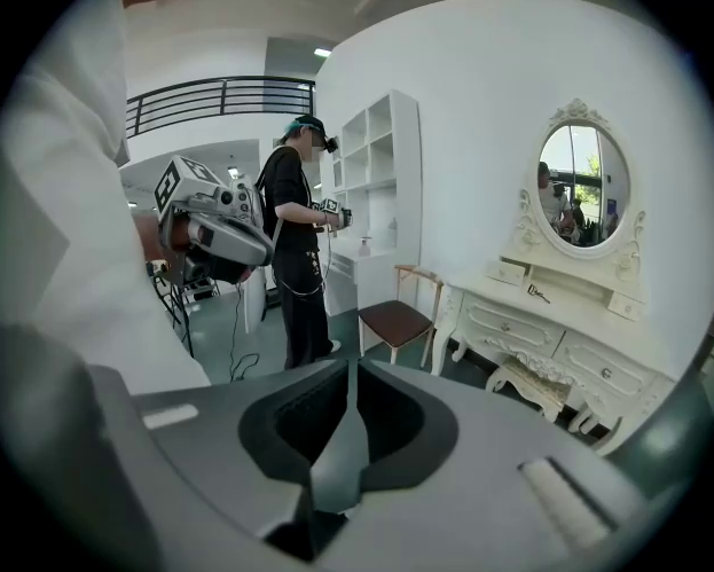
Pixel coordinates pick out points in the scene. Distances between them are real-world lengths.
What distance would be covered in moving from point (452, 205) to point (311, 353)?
142.6cm

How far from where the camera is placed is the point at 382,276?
118.7 cm

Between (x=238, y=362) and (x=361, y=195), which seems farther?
(x=361, y=195)

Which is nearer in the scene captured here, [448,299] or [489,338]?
[489,338]

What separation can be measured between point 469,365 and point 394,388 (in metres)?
1.445

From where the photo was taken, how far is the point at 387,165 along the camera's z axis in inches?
49.47

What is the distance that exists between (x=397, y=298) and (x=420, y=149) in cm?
114.0

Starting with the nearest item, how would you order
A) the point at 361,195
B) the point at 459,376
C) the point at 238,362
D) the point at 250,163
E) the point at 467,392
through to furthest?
the point at 467,392 → the point at 459,376 → the point at 238,362 → the point at 361,195 → the point at 250,163

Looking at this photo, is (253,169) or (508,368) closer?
(508,368)

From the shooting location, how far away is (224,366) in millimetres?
1165

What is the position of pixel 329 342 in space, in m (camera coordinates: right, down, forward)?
(-0.217, 0.446, 1.328)

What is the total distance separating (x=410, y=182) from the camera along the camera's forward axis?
107.7cm

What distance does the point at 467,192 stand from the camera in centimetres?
89.2

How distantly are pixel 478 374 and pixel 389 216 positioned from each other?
1521mm

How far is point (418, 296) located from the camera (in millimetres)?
1473

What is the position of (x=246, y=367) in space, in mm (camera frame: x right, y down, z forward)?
(-884, 664, 1189)

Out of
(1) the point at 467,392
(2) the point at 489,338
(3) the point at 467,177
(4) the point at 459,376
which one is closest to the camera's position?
(1) the point at 467,392

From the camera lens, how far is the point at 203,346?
1337 millimetres

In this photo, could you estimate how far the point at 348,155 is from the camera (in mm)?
1375

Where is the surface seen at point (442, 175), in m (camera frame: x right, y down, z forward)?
(0.591, -0.749, 0.988)

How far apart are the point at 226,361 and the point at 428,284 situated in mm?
1833

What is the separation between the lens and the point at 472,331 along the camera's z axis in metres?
0.648

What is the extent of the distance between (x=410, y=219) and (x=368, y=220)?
732 mm
